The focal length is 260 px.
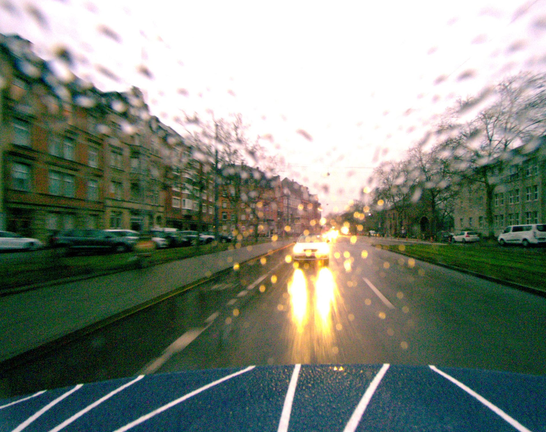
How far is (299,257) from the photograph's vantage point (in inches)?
483

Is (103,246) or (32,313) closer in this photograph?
(32,313)

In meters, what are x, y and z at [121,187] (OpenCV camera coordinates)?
(-17.94, -3.19, 33.99)

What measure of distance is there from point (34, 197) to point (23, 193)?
85cm

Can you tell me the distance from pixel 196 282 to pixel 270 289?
98.2 inches

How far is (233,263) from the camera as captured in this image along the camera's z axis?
42.1ft

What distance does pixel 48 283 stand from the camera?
7.04 metres

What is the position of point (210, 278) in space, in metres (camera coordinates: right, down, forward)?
(-2.08, 2.17, 9.15)

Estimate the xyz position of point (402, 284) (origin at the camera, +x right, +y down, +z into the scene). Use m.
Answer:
(3.83, 2.01, 7.21)

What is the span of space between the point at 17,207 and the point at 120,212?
10.8 metres

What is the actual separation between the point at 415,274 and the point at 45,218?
29.6 meters

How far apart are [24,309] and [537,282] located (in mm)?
11816

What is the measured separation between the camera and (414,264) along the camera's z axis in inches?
437

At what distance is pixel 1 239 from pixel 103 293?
17335 millimetres

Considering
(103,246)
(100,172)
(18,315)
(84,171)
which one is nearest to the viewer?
(18,315)

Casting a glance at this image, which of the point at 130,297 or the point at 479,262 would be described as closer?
the point at 130,297

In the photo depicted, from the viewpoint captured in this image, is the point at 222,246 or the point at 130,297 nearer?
the point at 130,297

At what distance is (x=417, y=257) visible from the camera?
41.4 feet

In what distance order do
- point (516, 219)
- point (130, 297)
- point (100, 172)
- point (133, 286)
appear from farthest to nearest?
point (516, 219) > point (100, 172) > point (133, 286) > point (130, 297)

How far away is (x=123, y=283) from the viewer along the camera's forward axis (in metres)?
8.07

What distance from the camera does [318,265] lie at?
12367mm

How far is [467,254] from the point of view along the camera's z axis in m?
13.9

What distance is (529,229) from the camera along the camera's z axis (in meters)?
20.3
